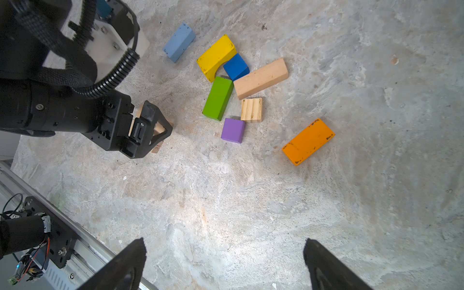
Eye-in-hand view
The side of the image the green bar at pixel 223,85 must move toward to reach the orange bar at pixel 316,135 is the right.
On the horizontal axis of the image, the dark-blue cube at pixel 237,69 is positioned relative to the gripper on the right.
